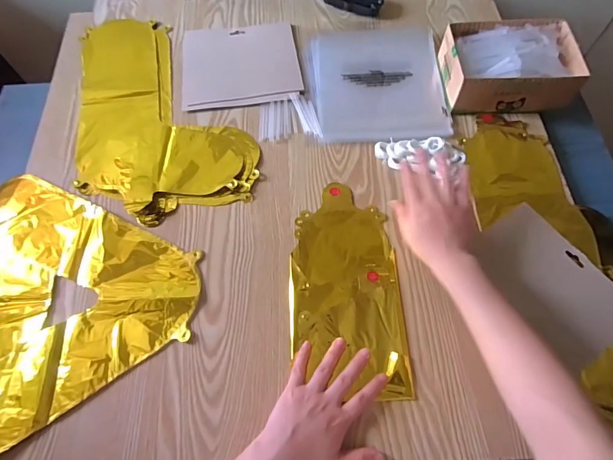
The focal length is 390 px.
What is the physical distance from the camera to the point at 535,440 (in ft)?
1.188

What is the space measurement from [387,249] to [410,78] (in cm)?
31.6

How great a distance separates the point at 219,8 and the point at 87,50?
0.255m

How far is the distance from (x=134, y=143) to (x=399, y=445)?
0.555 metres

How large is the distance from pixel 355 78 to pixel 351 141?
0.130 metres

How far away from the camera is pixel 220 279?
51.7cm

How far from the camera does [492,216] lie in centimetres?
53.7

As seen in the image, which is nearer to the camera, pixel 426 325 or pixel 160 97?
pixel 426 325

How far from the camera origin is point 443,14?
738mm

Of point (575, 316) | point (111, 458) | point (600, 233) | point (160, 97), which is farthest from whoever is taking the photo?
point (160, 97)

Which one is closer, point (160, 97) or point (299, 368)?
point (299, 368)

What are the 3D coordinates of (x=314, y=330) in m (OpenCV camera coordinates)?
(0.009, 0.124, 0.481)

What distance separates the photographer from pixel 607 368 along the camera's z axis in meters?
0.458

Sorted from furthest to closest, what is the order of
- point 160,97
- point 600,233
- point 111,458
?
point 160,97 → point 600,233 → point 111,458

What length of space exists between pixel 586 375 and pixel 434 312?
7.20 inches

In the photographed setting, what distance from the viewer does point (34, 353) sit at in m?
0.477

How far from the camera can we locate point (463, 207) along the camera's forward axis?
48.1 centimetres

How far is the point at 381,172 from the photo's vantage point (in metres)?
0.584

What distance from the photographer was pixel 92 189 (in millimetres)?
582

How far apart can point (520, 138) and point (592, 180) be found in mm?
120

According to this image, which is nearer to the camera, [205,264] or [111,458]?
[111,458]

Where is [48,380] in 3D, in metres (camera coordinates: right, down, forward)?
(-0.311, 0.181, 0.470)

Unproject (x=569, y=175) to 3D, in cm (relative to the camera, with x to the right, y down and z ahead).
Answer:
(39.8, -8.2, 59.0)
